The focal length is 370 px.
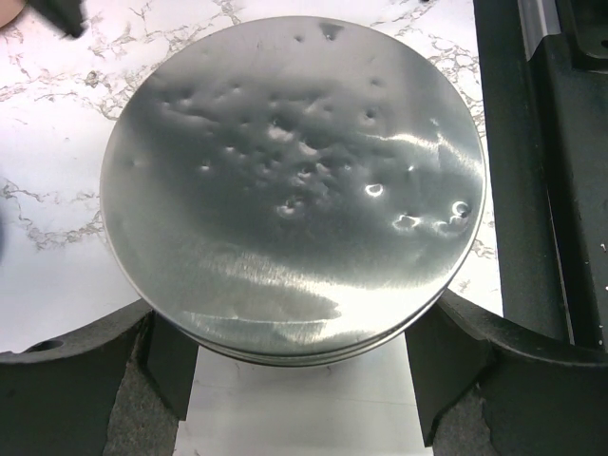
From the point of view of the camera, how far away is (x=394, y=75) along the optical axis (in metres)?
0.09

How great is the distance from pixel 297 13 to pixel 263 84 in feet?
0.60

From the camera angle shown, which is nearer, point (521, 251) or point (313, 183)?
point (313, 183)

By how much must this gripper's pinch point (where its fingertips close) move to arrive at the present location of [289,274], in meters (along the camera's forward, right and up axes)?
(-0.080, -0.002, 0.010)

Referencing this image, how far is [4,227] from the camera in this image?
0.617ft

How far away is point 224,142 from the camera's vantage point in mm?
80

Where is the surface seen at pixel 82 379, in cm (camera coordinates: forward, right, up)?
(6.2, -3.8, -2.5)

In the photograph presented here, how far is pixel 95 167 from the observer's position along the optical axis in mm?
199

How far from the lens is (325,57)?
87 millimetres

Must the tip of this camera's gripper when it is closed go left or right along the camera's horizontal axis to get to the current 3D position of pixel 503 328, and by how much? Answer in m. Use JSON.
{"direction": "right", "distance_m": 0.046}

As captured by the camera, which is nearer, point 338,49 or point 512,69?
point 338,49

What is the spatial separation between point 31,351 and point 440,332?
9.3cm

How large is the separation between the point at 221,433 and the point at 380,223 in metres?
0.12

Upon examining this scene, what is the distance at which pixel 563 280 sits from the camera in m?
0.18

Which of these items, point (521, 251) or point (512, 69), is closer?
point (521, 251)

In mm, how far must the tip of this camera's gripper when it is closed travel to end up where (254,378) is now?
51

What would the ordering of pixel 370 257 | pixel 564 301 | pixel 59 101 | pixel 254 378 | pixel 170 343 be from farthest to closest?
pixel 59 101, pixel 564 301, pixel 254 378, pixel 170 343, pixel 370 257

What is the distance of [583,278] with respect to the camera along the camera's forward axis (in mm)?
171

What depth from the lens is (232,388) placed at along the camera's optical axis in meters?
0.16

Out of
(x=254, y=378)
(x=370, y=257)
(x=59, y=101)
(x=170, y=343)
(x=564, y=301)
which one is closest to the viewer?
(x=370, y=257)

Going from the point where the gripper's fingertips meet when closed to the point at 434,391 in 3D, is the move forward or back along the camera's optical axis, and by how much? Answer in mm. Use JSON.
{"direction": "back", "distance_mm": 44}

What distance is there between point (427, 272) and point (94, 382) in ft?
0.21

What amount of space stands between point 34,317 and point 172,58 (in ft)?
0.49

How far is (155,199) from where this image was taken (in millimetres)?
75

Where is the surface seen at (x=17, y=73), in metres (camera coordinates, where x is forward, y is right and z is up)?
(0.225, -0.178, 0.095)

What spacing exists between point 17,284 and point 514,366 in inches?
8.22

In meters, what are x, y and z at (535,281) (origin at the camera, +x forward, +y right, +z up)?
(0.182, 0.111, -0.026)
